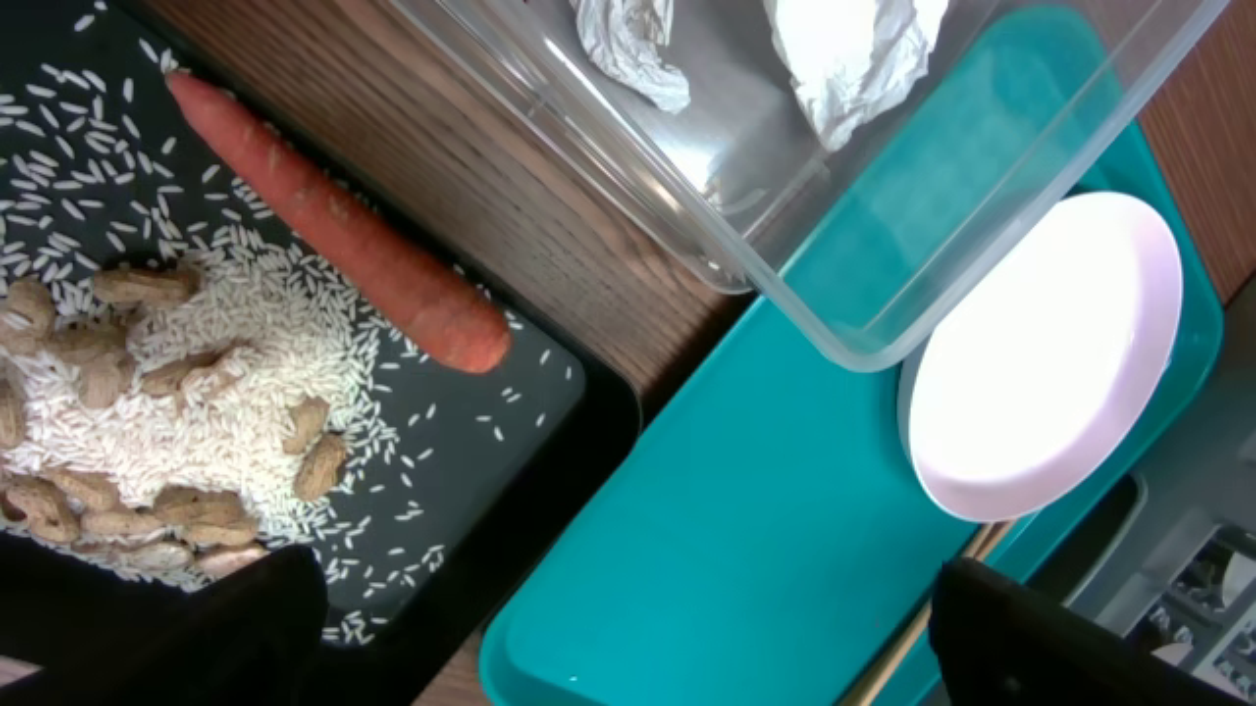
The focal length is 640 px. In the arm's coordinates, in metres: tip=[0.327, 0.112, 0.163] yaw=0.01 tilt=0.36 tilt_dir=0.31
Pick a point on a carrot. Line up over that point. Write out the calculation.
Carrot: pixel (420, 295)
Going straight down, the gripper lands at: (489, 318)
Offset right in the image ≈ -0.021 m
Offset up in the image ≈ 0.010 m
Image right, in the arm's axes = (cos(yaw), sin(yaw)) = (cos(0.01), sin(0.01)) = (1.000, 0.010)
Image up, in the arm's axes = (-sin(yaw), cos(yaw)) = (-0.010, 1.000)
Move = offset right × image right + offset up × image up = -0.021 × (1.000, 0.010) + 0.010 × (-0.010, 1.000) = (-0.021, 0.010) m
New position = tip + move = (0.327, 0.112) + (-0.021, 0.010) = (0.306, 0.122) m
Distance to move = √((-0.021)² + 0.010²) = 0.023 m
Lined up already (within 0.02 m)? 0.023 ≥ 0.02, so no
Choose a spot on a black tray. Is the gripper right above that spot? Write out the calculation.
Black tray: pixel (75, 599)
Going straight down, the gripper lands at: (489, 318)
Offset right in the image ≈ -0.150 m
Offset up in the image ≈ -0.097 m
Image right, in the arm's axes = (cos(yaw), sin(yaw)) = (cos(0.01), sin(0.01)) = (1.000, 0.010)
Image up, in the arm's axes = (-sin(yaw), cos(yaw)) = (-0.010, 1.000)
Move = offset right × image right + offset up × image up = -0.150 × (1.000, 0.010) + (-0.097) × (-0.010, 1.000) = (-0.149, -0.099) m
New position = tip + move = (0.327, 0.112) + (-0.149, -0.099) = (0.178, 0.013) m
Distance to move = √((-0.149)² + (-0.099)²) = 0.179 m
Lined up (within 0.02 m)? 0.179 ≥ 0.02, so no
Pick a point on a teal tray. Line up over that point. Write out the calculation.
Teal tray: pixel (727, 587)
Going straight down, the gripper lands at: (489, 318)
Offset right in the image ≈ 0.118 m
Offset up in the image ≈ -0.170 m
Image right, in the arm's axes = (cos(yaw), sin(yaw)) = (cos(0.01), sin(0.01)) = (1.000, 0.010)
Image up, in the arm's axes = (-sin(yaw), cos(yaw)) = (-0.010, 1.000)
Move = offset right × image right + offset up × image up = 0.118 × (1.000, 0.010) + (-0.170) × (-0.010, 1.000) = (0.120, -0.169) m
New position = tip + move = (0.327, 0.112) + (0.120, -0.169) = (0.447, -0.057) m
Distance to move = √(0.120² + (-0.169)²) = 0.207 m
Lined up already (within 0.02 m)? 0.207 ≥ 0.02, so no
